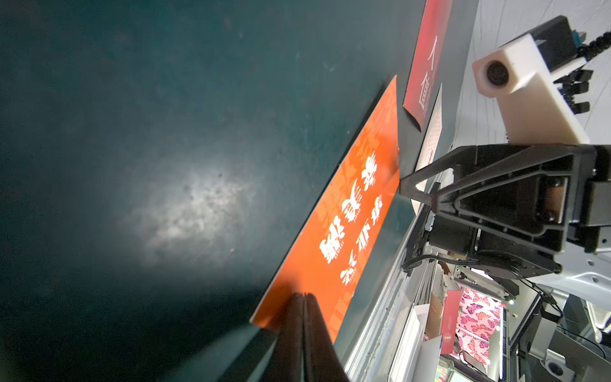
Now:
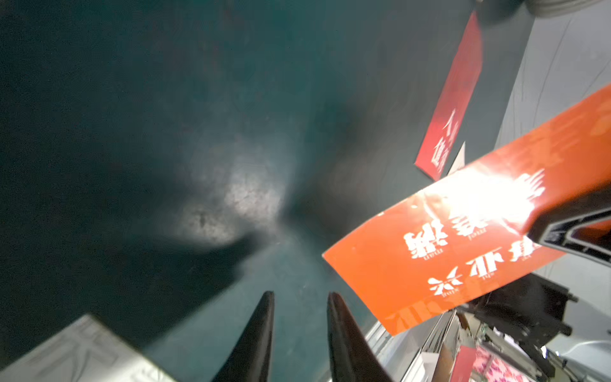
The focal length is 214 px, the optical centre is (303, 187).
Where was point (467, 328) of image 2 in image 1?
[448, 272]
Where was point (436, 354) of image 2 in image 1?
[427, 304]
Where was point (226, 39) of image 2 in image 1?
out of view
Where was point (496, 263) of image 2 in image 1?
moved
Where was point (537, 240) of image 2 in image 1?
moved
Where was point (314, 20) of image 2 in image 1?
out of view
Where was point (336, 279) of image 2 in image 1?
hidden
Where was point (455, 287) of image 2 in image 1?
moved
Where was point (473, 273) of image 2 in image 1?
moved
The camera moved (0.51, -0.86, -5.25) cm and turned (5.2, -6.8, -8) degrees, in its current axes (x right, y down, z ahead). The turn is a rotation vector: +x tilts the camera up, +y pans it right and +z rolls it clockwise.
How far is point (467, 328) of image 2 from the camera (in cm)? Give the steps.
In image 1: (448, 272)
Lens distortion: small, but non-square pixels can throw off triangulation
Depth ≈ 67.7 cm
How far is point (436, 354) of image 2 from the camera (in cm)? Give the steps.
In image 1: (427, 304)
Lens distortion: small, but non-square pixels can throw off triangulation
Depth ≈ 58.2 cm
